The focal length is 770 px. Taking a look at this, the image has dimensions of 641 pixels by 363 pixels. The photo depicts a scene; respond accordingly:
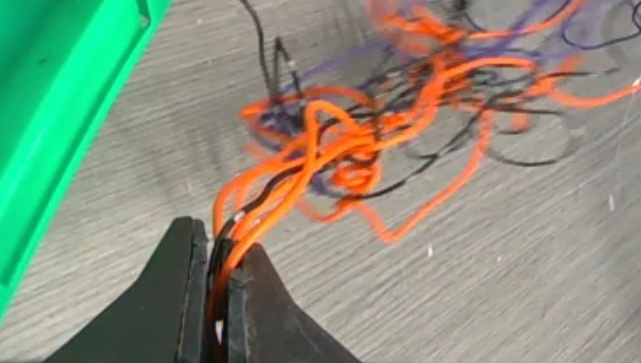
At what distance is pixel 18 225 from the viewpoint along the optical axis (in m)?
0.191

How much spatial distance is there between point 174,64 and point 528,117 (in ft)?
0.701

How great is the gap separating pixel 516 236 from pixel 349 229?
0.370 feet

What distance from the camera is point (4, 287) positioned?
0.187 m

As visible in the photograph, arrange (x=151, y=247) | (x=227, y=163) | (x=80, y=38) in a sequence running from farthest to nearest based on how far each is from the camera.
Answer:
(x=227, y=163) > (x=151, y=247) > (x=80, y=38)

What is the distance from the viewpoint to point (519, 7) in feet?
1.381

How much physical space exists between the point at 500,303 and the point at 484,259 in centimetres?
2.3

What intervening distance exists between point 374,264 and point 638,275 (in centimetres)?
21.4

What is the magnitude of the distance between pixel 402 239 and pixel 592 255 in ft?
0.491

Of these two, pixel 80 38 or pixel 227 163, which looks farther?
pixel 227 163

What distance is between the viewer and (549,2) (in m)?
0.441

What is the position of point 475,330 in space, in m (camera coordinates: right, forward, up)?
(0.070, 0.364, -0.068)

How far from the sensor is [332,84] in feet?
1.055

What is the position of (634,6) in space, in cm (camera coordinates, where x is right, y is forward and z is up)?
(19.8, 50.6, 11.2)

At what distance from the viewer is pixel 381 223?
0.331 metres

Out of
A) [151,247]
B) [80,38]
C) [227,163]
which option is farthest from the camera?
[227,163]

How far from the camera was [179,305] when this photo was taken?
0.096 meters

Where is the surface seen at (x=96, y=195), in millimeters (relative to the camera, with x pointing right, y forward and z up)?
(-74, 245, -5)

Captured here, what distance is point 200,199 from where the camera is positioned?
10.73 inches

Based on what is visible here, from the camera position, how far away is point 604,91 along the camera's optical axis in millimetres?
469

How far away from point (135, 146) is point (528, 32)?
0.250m

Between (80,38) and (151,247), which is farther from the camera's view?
(151,247)
